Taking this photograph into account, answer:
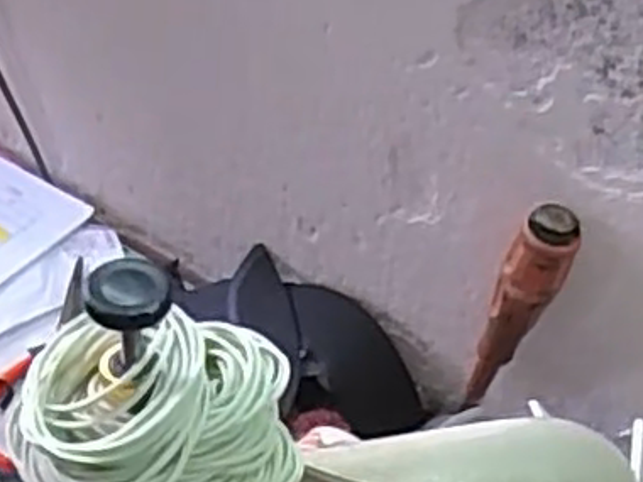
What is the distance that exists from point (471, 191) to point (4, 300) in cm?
34.7

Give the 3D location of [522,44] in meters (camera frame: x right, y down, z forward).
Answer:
(0.098, -0.096, 0.541)

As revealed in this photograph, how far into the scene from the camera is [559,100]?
0.545 m

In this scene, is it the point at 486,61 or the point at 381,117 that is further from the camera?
the point at 381,117

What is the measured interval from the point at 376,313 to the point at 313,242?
62 millimetres

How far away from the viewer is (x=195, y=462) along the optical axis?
0.296 metres

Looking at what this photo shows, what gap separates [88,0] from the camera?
72.2 cm

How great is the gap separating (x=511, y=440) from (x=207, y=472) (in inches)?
5.36

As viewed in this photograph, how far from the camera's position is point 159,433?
28.4cm

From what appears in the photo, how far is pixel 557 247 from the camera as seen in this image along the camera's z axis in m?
0.558

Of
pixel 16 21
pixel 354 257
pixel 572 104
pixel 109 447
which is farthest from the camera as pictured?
pixel 16 21

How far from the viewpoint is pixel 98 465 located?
0.934 feet

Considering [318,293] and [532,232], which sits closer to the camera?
[532,232]

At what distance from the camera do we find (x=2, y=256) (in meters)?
0.794

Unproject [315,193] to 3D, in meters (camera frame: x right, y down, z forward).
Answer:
(-0.004, -0.030, 0.690)

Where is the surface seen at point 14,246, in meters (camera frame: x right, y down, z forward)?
(-0.229, 0.004, 0.803)

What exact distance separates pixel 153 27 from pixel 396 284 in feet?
0.762

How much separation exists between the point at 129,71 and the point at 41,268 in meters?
0.157

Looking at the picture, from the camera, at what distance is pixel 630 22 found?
50.0 centimetres

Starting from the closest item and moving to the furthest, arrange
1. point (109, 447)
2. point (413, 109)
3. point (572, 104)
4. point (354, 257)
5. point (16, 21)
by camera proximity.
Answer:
point (109, 447), point (572, 104), point (413, 109), point (354, 257), point (16, 21)

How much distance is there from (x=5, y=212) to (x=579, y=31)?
1.584 feet

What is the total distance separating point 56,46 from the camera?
2.513ft

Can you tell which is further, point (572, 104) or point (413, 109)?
point (413, 109)
